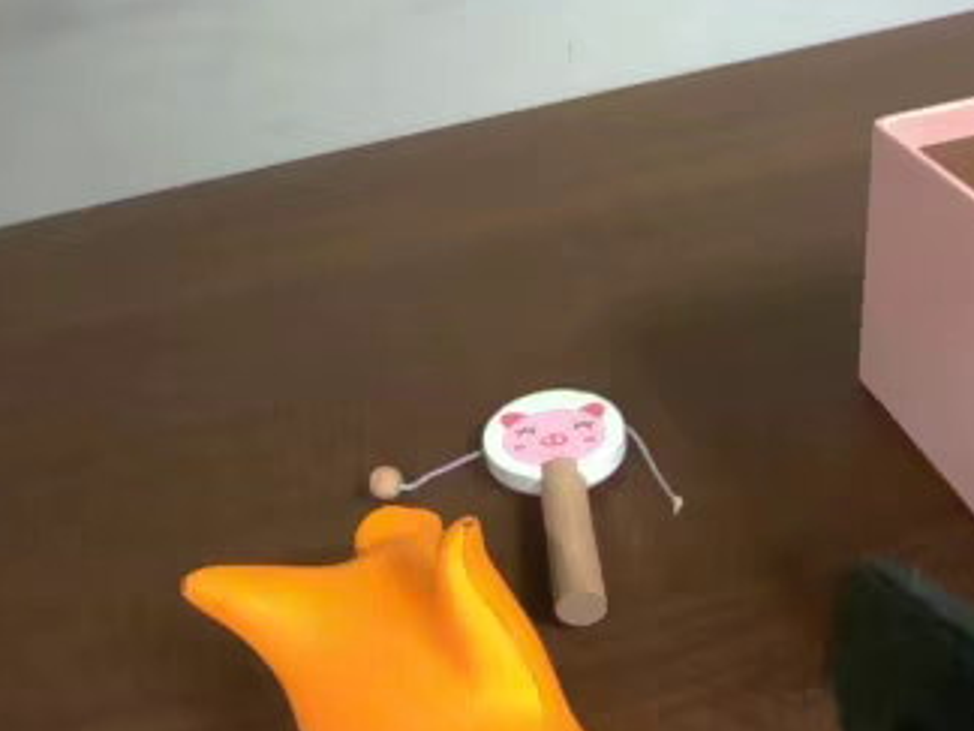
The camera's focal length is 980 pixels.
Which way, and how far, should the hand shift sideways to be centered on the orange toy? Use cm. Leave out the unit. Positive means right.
0.5
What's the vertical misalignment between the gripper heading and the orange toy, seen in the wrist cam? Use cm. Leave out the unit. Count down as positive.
10.3
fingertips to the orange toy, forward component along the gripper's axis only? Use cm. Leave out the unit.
9.3
